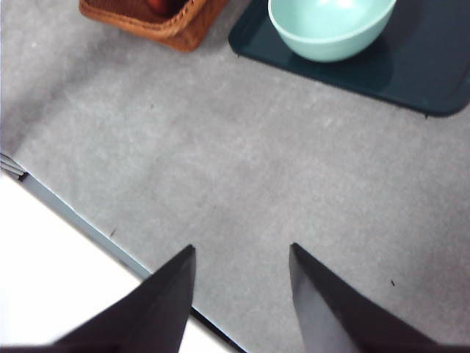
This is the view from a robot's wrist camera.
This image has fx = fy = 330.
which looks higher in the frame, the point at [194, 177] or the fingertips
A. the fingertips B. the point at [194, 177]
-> B
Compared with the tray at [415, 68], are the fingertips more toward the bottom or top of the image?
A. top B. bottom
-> B
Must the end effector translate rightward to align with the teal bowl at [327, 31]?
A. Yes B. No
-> A
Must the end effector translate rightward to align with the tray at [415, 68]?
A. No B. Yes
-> B
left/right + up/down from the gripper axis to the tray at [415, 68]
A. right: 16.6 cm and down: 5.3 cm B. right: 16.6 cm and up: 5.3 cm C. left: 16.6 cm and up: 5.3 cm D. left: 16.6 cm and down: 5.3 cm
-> B
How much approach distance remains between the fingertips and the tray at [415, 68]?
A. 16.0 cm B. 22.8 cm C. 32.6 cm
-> B
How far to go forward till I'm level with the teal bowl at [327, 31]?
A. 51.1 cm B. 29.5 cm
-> B
